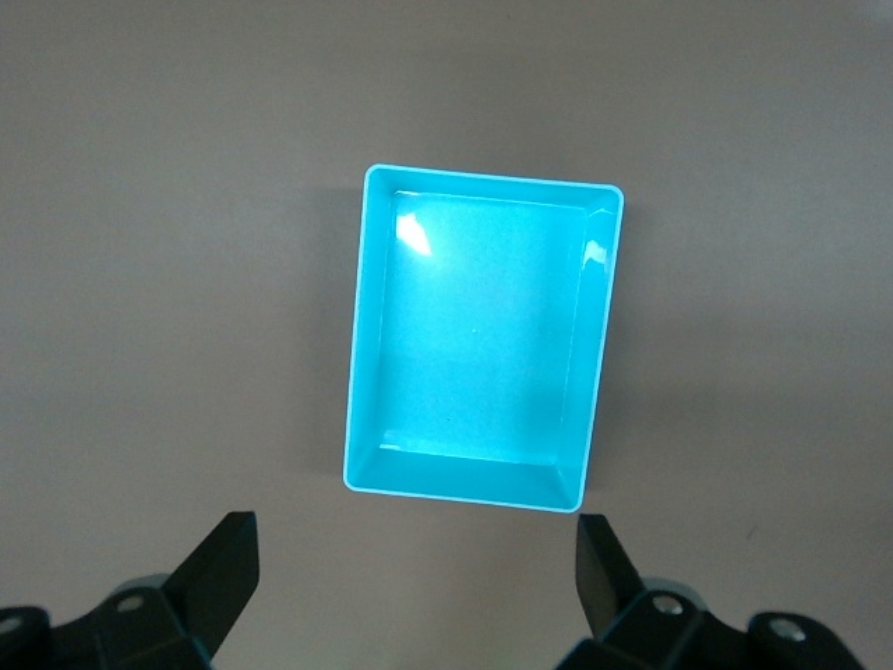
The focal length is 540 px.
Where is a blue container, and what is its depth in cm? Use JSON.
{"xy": [484, 278], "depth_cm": 61.4}
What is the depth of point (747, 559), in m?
0.654
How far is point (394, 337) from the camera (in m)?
0.626
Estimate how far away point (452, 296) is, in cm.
61.8
